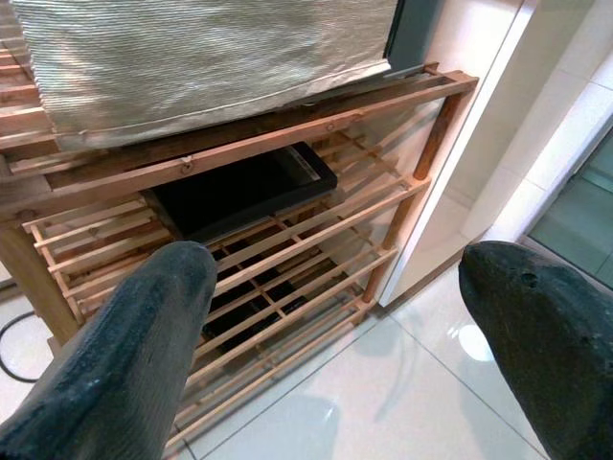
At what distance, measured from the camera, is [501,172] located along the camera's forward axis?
874 millimetres

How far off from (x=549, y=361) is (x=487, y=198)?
3.157 feet

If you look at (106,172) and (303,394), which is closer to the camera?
(106,172)

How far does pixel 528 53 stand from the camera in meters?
0.56

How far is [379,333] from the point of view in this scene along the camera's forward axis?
0.96 m

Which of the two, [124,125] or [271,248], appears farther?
[271,248]

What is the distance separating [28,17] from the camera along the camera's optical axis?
0.675 feet

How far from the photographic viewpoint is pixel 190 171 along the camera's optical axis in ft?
1.02

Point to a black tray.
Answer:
(240,187)

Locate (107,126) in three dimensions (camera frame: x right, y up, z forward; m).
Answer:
(-0.133, 0.065, 0.258)

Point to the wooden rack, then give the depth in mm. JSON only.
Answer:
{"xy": [288, 241], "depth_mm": 562}

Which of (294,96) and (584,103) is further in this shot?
(584,103)

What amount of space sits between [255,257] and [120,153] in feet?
0.89

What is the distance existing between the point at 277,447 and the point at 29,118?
2.300 ft

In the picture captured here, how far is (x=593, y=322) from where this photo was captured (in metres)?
0.06

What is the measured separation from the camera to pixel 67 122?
243 millimetres

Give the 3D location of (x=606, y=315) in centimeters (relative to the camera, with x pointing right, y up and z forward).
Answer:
(4.9, -1.5, 6.2)

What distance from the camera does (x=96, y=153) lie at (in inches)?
11.41

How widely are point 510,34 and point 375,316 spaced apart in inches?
27.29
